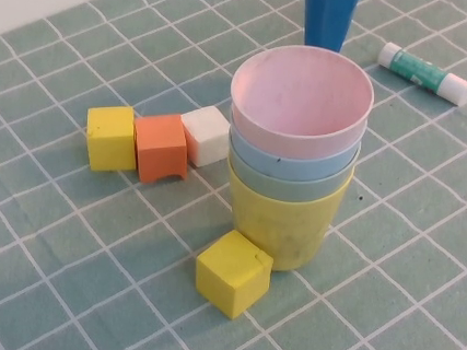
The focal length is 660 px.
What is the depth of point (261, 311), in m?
0.45
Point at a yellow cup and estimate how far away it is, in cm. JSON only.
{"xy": [289, 230], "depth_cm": 41.5}
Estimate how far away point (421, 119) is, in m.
0.57
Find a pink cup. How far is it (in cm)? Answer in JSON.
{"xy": [301, 97], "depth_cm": 40.6}
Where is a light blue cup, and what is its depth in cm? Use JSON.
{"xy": [283, 168], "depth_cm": 37.2}
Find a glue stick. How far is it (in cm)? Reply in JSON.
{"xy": [448, 86], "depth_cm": 57.2}
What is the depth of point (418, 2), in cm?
68.6
